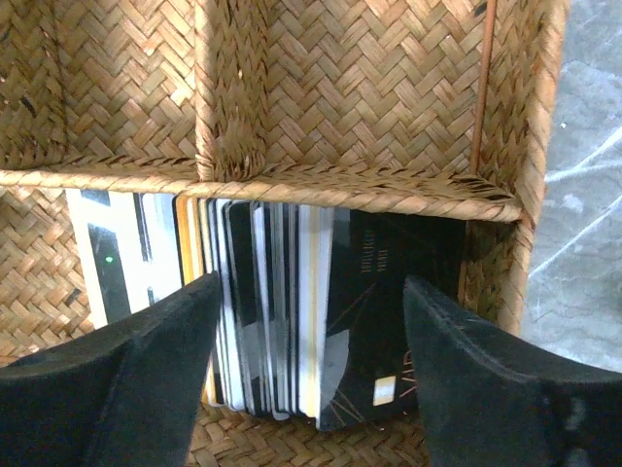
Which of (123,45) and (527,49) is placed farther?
(123,45)

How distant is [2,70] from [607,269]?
0.769 ft

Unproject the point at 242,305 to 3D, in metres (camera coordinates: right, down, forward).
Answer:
(-0.024, 0.026, 0.152)

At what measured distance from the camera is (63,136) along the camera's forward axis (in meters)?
0.176

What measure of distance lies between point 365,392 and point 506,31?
0.431 ft

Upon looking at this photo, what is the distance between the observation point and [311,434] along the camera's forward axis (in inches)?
6.35

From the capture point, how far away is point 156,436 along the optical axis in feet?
0.315

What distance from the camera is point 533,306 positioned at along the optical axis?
0.563 feet

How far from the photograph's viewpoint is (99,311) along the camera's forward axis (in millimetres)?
187

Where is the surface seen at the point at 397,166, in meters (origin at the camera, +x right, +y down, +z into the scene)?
(0.033, -0.026, 0.163)

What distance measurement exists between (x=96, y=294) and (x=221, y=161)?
0.103 meters

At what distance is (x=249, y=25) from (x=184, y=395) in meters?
0.113

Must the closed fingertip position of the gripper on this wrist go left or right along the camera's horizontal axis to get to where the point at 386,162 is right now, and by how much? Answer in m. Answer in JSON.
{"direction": "right", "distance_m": 0.029}

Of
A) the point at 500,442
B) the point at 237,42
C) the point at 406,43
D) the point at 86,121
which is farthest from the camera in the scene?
the point at 86,121

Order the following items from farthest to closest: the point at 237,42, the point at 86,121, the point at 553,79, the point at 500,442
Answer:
the point at 86,121 > the point at 237,42 > the point at 553,79 > the point at 500,442

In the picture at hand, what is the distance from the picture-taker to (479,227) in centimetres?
13.3

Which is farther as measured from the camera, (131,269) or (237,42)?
(131,269)

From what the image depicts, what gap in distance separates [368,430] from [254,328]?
2.40 inches

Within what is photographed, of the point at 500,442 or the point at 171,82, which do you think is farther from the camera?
the point at 171,82

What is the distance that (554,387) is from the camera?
49mm

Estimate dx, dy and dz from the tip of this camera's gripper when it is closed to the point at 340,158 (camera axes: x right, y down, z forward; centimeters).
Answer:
(1.2, -4.7, 1.5)

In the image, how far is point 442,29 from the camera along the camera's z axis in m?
0.148

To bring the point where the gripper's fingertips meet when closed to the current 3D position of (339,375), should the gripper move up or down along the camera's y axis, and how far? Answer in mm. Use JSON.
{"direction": "down", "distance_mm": 33}

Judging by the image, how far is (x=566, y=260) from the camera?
16.5 centimetres

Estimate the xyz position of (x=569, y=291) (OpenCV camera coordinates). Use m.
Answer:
(0.106, 0.024, 0.168)

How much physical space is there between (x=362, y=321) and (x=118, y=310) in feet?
0.348

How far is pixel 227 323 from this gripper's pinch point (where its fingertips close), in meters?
0.034
